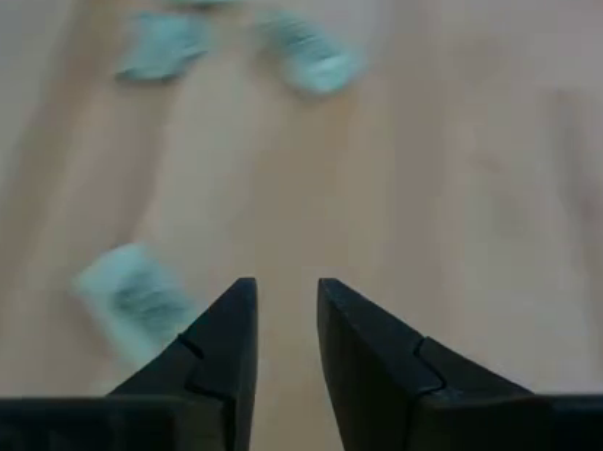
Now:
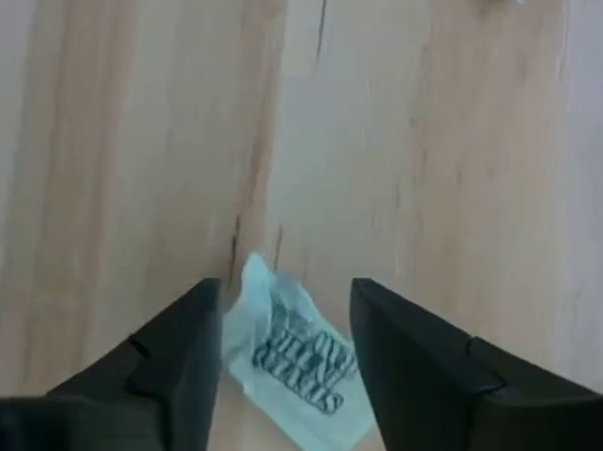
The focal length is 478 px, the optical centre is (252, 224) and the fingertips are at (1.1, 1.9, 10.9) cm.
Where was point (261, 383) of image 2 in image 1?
[121, 324]
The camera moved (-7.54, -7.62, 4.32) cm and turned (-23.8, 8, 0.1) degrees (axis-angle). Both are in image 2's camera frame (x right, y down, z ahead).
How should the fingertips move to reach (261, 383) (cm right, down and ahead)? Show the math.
Same point in image 1: (121, 324)
Lens distortion: small
With the camera's turn undone = (121, 324) rotated by (23.8, -8, -0.1) degrees = (45, 122)
Shift in y = 122 - 383 = -261 px
Pixels from centre = 122 - 224 = -102 px
Depth = (focal length * move down - pixels from centre * move ahead) / shift = (478 * (-7.62) - (-102) * 4.32) / (-261) = (-3642.36 - (-440.64)) / (-261) = -3201.72 / (-261) = 12.3 cm
Right of the camera = (x - centre x) * depth / focal length = (261 - 252) * 12.3 / 478 = 0.2 cm
Down from the camera = (y - centre y) * depth / focal length = (383 - 224) * 12.3 / 478 = 4.1 cm
Offset = (right, down, depth) - fingertips = (0.2, 4.1, 12.3) - (1.1, 1.9, 10.9) = (-0.9, 2.2, 1.4) cm
Would closing now pinch that exact spot? no
